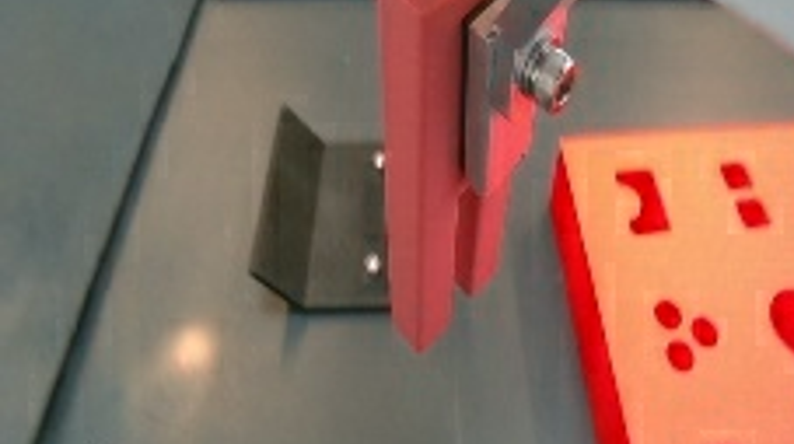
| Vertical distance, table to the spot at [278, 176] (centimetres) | 3.3 |
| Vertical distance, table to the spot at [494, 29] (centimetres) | 23.5 |
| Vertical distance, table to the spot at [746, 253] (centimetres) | 4.9 |
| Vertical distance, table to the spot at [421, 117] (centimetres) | 21.9 |
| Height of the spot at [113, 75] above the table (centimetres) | 3.8 |
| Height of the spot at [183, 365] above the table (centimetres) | 0.0 |
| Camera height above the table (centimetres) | 30.7 |
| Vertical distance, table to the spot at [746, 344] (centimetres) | 4.9 |
